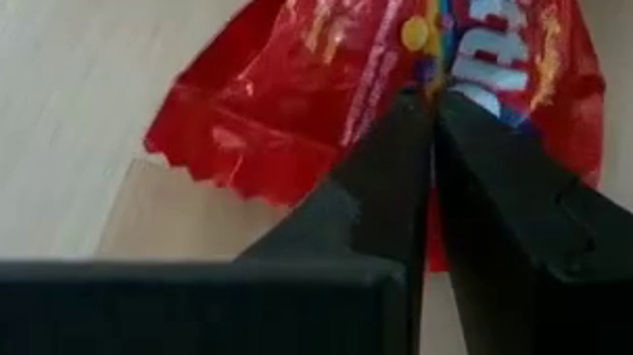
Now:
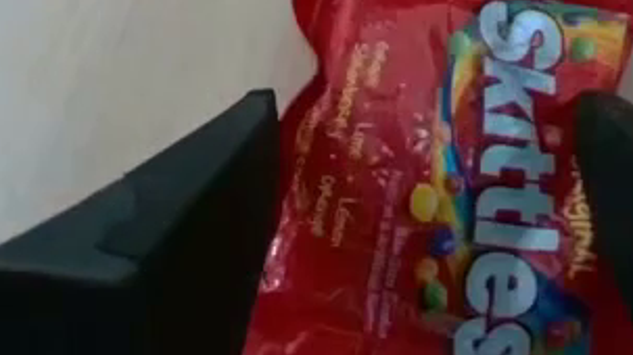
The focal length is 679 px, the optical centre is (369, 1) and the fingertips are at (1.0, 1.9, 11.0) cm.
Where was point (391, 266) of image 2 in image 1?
[376, 86]
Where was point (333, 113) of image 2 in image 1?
out of view
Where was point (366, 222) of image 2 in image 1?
[359, 43]
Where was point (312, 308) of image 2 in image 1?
[289, 118]
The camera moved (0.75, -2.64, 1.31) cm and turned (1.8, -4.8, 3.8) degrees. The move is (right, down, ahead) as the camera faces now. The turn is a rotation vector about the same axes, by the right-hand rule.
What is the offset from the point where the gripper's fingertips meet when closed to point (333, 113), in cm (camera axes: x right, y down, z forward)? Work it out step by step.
Same point in image 1: out of view, so can't triangulate
Depth ≈ 11.0 cm
Right of the camera = (x − centre x) × depth ÷ focal length = (333 − 369) × 11.0 ÷ 679 = -0.6 cm
Down from the camera = (y − centre y) × depth ÷ focal length = (113 − 1) × 11.0 ÷ 679 = 1.8 cm
Offset = (right, down, depth) − fingertips = (-0.6, 1.8, 11.0) − (1.0, 1.9, 11.0) = (-1.6, -0.1, 0.0) cm
If I closed now, would that point be between the fingertips? yes
